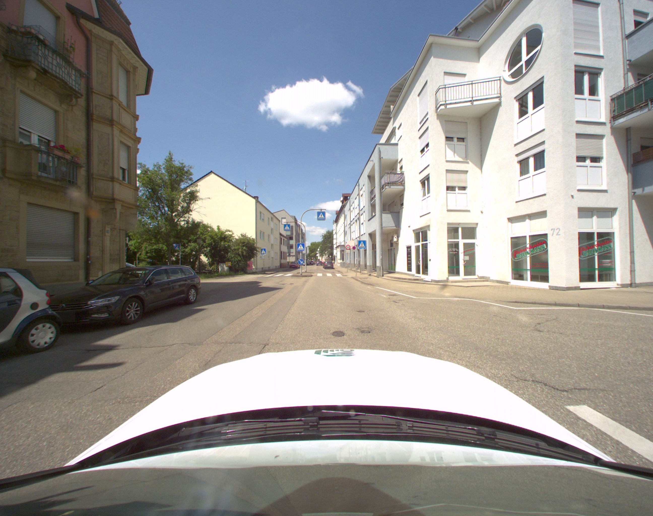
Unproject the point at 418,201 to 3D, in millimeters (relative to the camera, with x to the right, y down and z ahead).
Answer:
(5706, -3546, 15909)

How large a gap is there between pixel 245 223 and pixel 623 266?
3255 centimetres

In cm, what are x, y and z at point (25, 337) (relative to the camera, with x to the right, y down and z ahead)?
(-521, 136, 416)

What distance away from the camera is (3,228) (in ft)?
22.9

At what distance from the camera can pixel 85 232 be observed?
9.39 meters

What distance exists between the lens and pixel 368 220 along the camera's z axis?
23.1 meters

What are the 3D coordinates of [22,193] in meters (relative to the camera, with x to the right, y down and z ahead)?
(-9.37, -1.89, 7.42)

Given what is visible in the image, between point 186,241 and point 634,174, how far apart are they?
3363cm

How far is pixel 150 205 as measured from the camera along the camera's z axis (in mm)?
20560

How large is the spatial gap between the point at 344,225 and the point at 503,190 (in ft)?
105

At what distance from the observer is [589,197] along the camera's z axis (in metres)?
10.00

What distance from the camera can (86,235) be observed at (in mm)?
9394

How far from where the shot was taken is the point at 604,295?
852cm

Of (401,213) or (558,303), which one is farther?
(401,213)

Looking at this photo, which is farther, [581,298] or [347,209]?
[347,209]

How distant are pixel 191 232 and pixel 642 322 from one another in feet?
92.1

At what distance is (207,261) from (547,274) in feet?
109

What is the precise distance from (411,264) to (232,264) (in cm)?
2017

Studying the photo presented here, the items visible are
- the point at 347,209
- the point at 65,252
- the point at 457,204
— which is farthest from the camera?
the point at 347,209

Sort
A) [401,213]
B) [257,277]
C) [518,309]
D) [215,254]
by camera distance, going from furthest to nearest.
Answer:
[215,254] > [257,277] > [401,213] > [518,309]

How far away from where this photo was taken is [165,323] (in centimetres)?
637

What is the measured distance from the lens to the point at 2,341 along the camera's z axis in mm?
3815

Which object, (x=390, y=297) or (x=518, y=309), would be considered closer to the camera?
(x=518, y=309)
